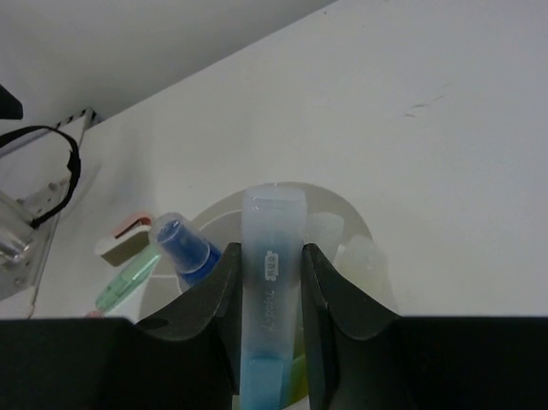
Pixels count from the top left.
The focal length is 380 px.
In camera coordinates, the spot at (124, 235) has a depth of 15.8 inches.
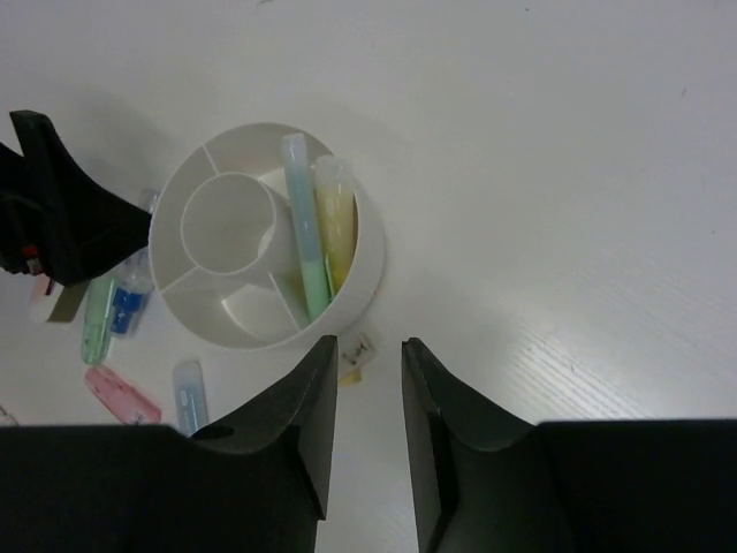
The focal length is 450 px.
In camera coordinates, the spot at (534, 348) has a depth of 12.7 inches.
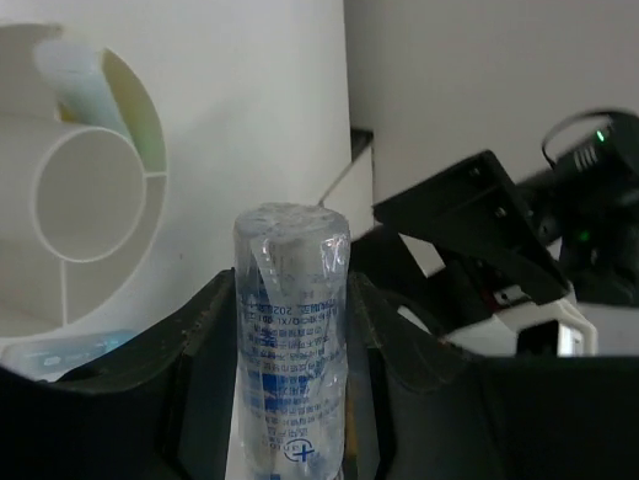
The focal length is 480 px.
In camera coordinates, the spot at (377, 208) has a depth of 11.2 inches.
